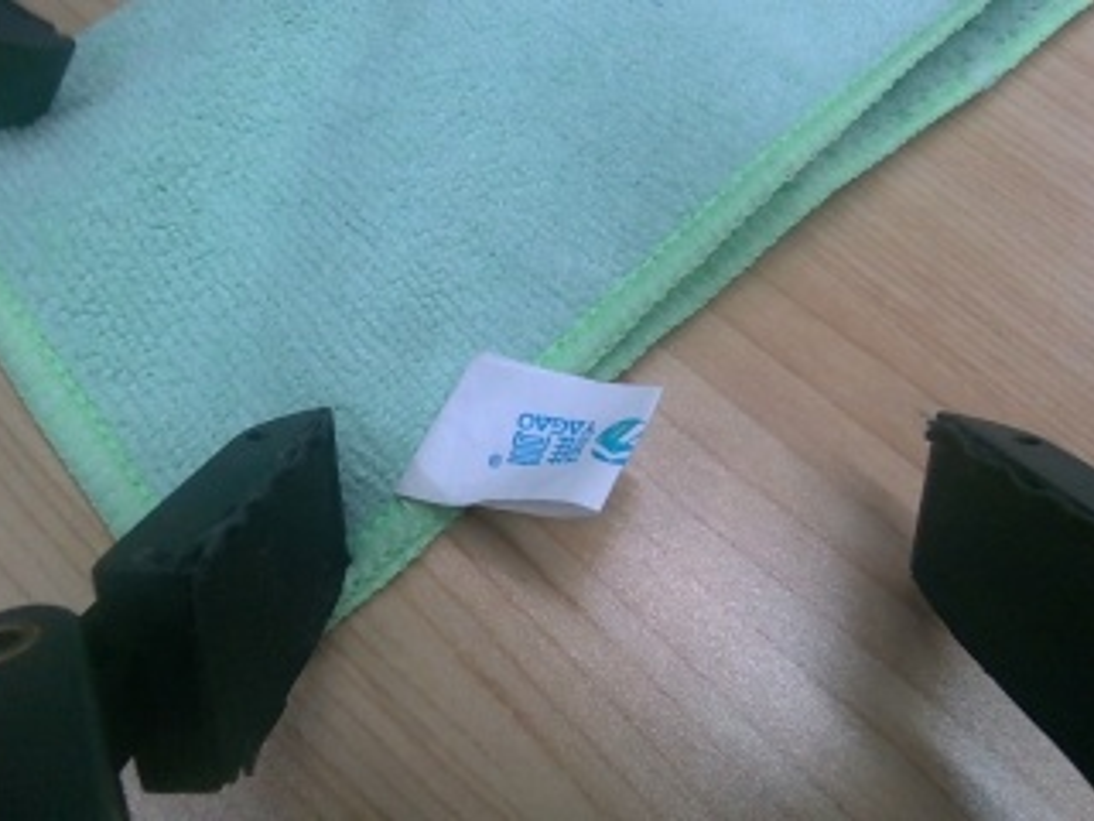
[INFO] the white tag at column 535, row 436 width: 0.025 meters
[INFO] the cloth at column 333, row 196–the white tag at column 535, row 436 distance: 0.063 meters
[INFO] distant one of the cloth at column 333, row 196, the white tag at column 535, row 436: the cloth
